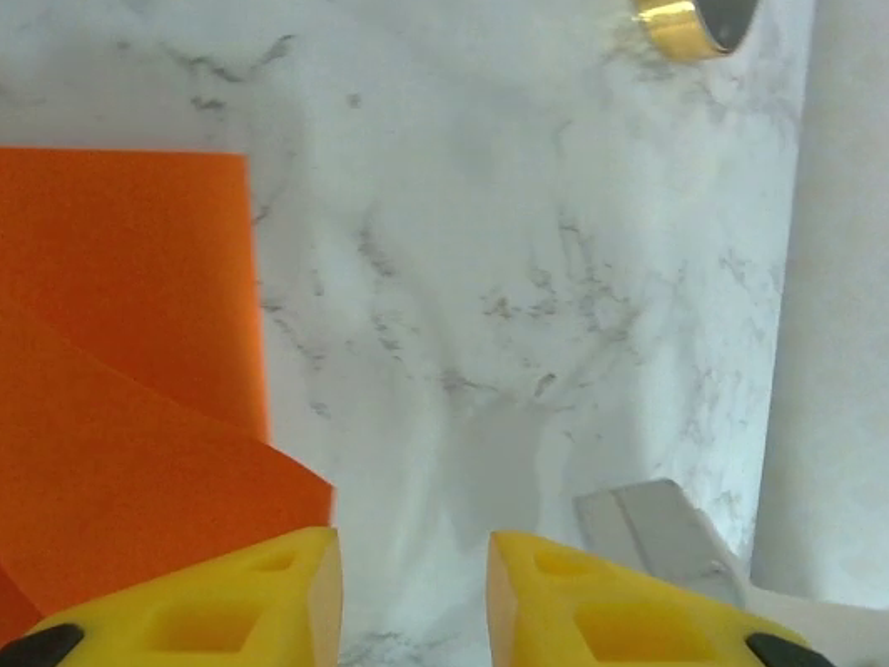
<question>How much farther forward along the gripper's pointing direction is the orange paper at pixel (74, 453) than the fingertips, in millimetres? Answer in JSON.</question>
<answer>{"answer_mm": 16}</answer>
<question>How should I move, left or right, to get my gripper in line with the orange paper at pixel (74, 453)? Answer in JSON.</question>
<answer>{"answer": "left"}</answer>
